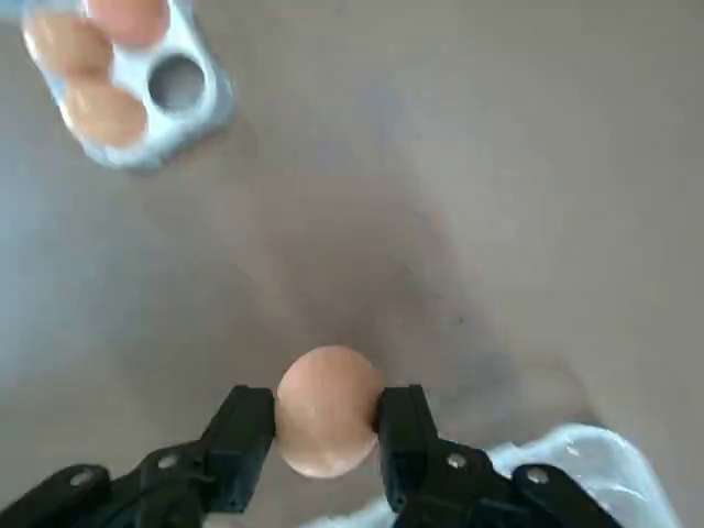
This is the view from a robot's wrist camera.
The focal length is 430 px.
point (589,230) distance from viewpoint: 28 cm
estimated 3D distance, point (123,215) to point (200,61): 13 cm
point (123,215) observed depth: 32 cm
